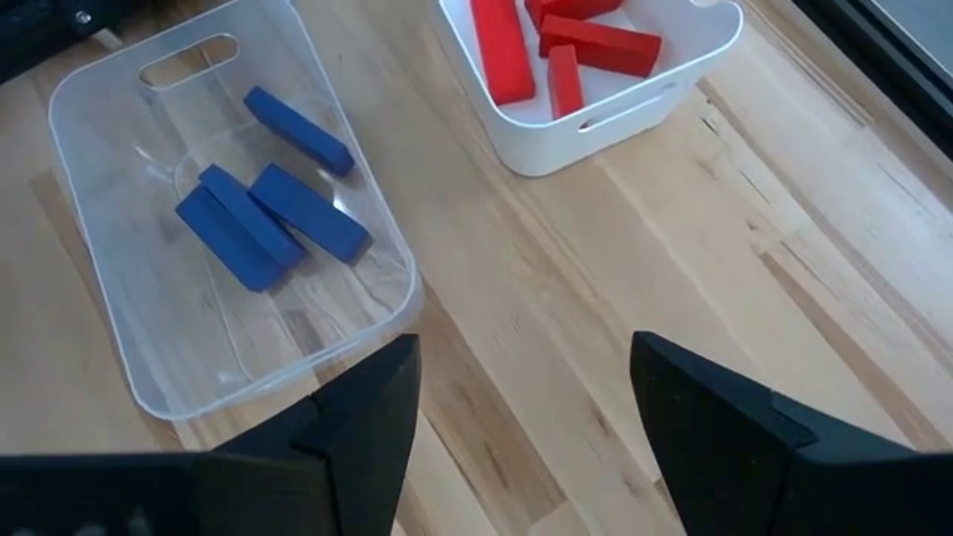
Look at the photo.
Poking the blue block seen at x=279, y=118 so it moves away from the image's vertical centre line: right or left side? Right.
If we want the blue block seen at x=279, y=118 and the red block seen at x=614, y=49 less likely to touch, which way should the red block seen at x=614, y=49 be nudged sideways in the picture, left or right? Right.
